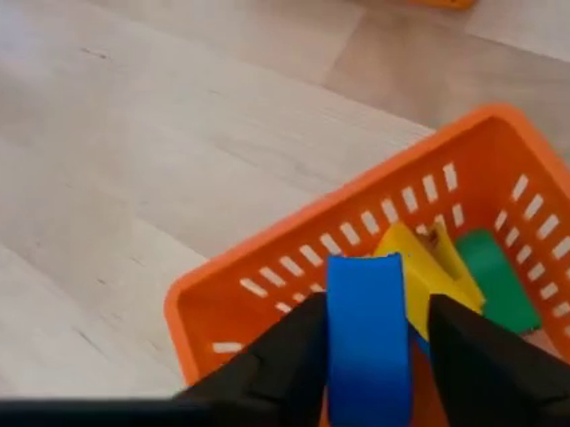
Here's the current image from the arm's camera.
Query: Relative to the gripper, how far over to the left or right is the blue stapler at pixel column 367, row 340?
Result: In the left-right direction, the blue stapler at pixel column 367, row 340 is displaced from the claw by 5 mm to the left.
